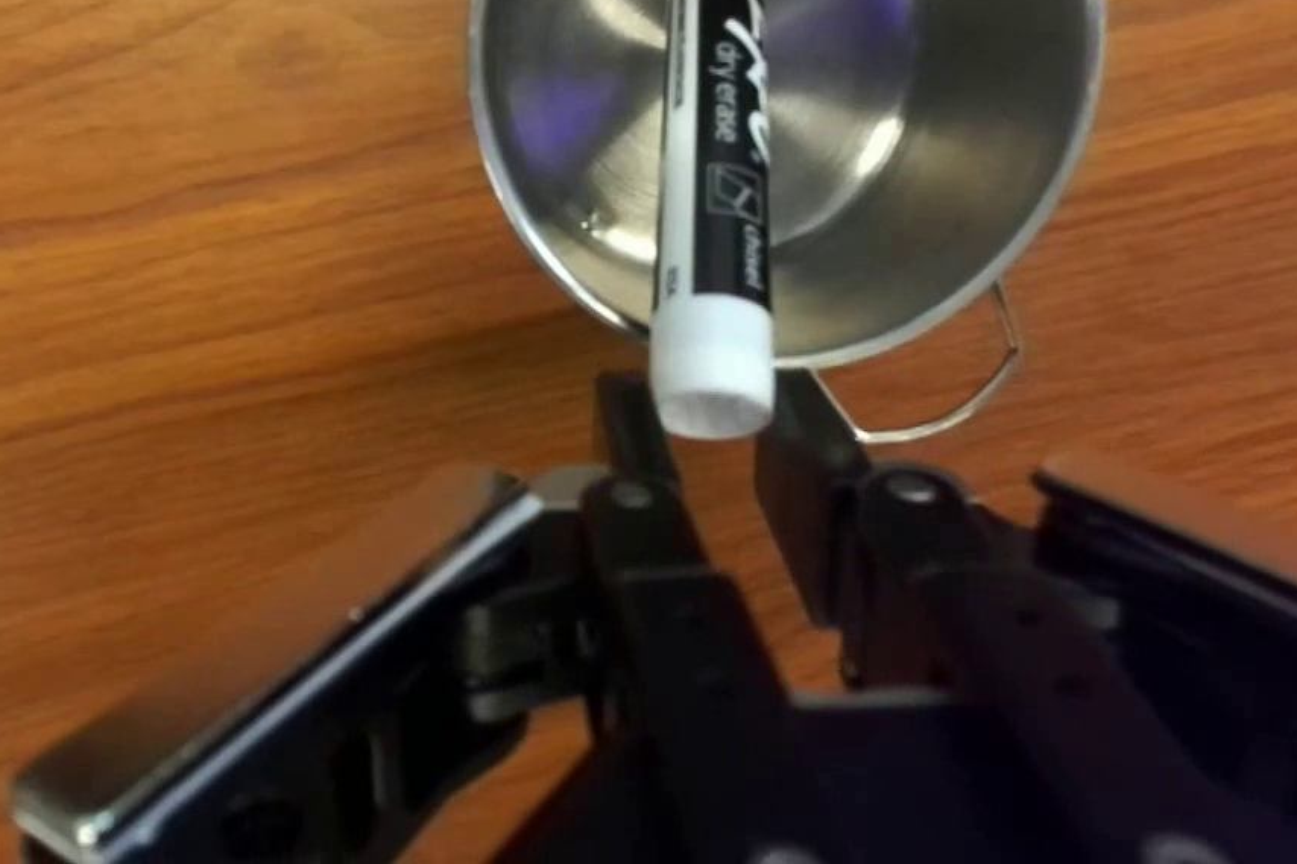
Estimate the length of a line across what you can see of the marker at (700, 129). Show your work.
Physical size ≈ 1.6 cm
Endpoints: (661, 129), (767, 129)
Size in pixels = 767 - 661 = 106 px
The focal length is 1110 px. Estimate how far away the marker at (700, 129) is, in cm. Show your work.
Distance from the camera = focal length · physical size / size in pixels = 1110 · 1.6 / 106 = 16.8 cm
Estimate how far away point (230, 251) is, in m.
0.24
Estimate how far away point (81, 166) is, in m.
0.24
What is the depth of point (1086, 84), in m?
0.16
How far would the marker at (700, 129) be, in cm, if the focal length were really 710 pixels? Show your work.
Distance from the camera = focal length · physical size / size in pixels = 710 · 1.6 / 106 = 10.7 cm
